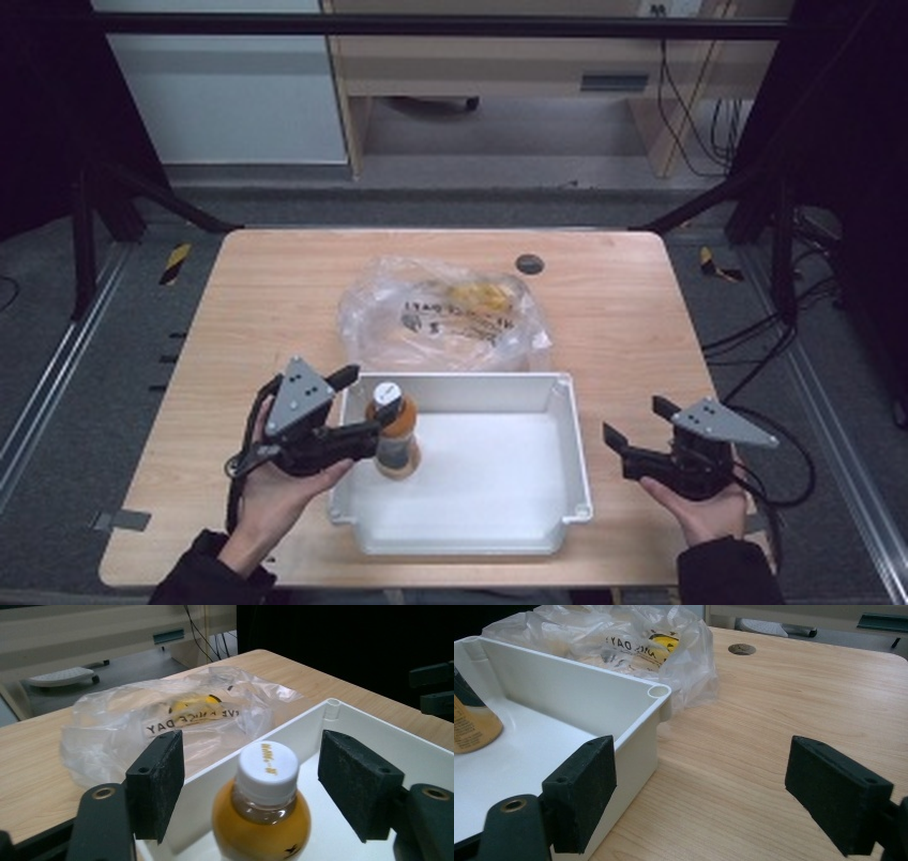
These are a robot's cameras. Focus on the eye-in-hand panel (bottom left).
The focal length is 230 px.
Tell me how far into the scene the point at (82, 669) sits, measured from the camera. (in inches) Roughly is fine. 66 in
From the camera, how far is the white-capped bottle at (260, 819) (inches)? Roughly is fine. 5 in
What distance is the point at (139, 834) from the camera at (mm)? 72 mm
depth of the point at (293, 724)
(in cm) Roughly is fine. 28 cm
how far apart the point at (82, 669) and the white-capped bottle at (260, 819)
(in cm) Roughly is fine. 195 cm
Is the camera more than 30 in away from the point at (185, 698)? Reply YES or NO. NO
